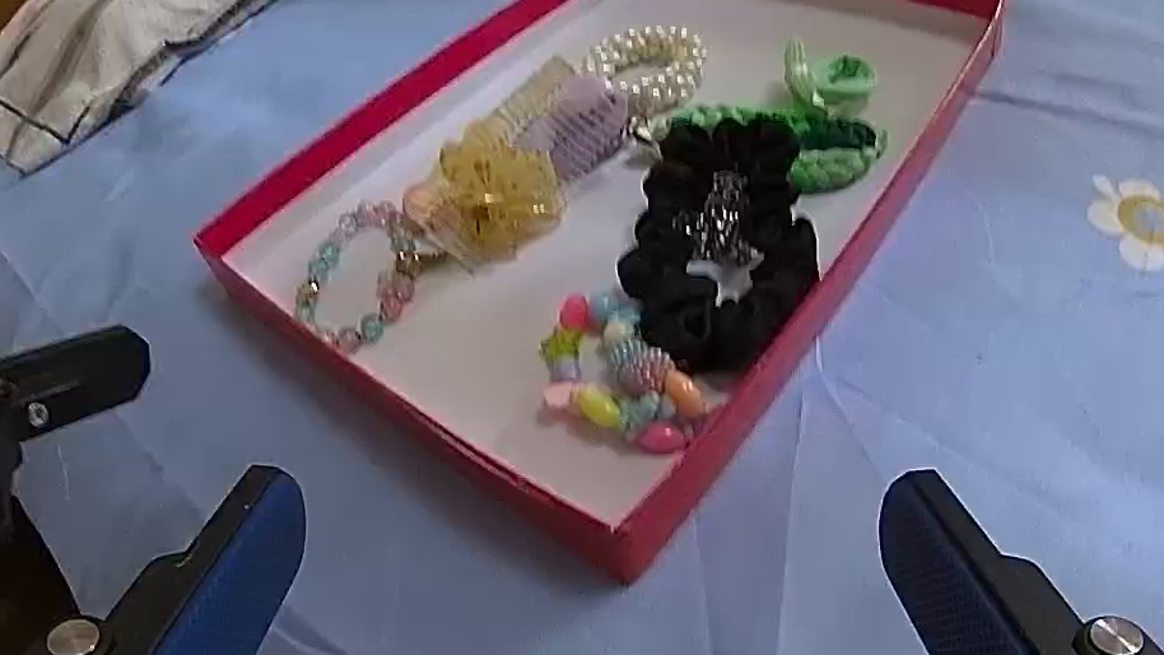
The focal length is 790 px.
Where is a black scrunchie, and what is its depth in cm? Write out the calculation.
Pixel: (735, 168)
Endpoints: (624, 255), (814, 237)
Span in pixels = √((814 - 624)² + (255 - 237)²) = 191 px
Actual span ≈ 5.7 cm
Distance from the camera = focal length · actual span / span in pixels = 790 · 5.7 / 191 = 23.6 cm
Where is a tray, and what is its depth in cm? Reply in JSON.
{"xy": [459, 370], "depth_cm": 24.1}
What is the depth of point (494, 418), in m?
0.22
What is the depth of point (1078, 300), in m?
0.20
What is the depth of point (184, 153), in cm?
39.6
